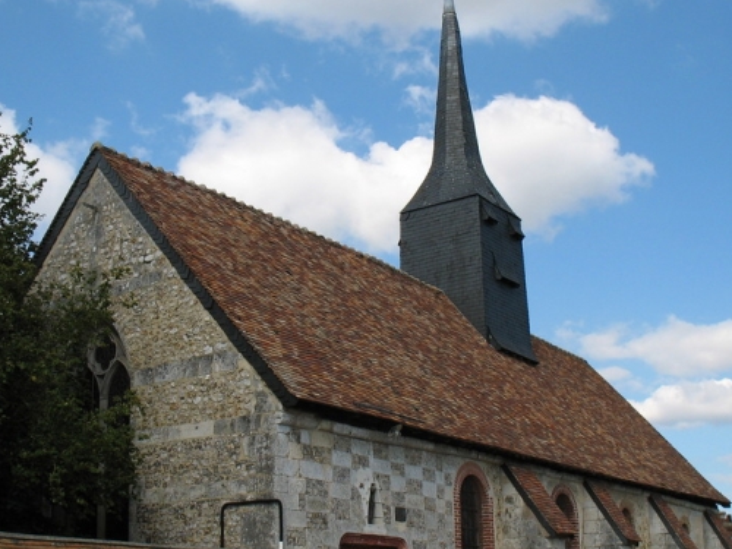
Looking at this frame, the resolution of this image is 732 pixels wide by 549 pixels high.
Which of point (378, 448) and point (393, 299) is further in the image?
point (393, 299)

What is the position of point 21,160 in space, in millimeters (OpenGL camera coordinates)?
(-5714, 1889, -17022)

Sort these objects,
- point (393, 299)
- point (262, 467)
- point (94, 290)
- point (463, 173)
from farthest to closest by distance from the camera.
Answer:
1. point (463, 173)
2. point (393, 299)
3. point (94, 290)
4. point (262, 467)

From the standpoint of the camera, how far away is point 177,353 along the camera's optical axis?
1543 centimetres

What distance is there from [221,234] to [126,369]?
118 inches

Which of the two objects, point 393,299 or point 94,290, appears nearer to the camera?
point 94,290

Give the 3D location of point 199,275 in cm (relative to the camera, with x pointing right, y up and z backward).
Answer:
(-249, -2, -1531)

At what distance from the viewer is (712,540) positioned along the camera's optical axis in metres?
29.9

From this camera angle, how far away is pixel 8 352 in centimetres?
1396

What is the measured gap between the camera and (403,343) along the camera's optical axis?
19536 millimetres

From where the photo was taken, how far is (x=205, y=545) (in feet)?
46.6

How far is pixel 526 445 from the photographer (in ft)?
64.0

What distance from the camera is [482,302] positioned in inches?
972

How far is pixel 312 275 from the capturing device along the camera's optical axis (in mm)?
19272

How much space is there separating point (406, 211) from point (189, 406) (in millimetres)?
12837

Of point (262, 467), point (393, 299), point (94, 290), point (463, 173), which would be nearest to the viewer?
point (262, 467)

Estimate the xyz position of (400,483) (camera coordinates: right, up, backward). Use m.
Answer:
(0.55, -3.32, -16.06)

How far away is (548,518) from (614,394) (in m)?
13.9

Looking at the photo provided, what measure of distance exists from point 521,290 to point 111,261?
12867mm

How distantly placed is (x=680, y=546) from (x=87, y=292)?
15.9 m

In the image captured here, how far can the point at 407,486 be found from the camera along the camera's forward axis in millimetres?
16184

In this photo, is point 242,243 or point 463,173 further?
point 463,173

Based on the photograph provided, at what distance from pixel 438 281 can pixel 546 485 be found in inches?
267
